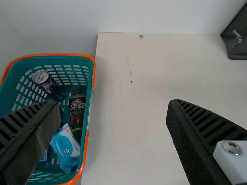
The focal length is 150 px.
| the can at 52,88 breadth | 5.1cm |
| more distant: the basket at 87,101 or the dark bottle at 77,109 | the dark bottle |
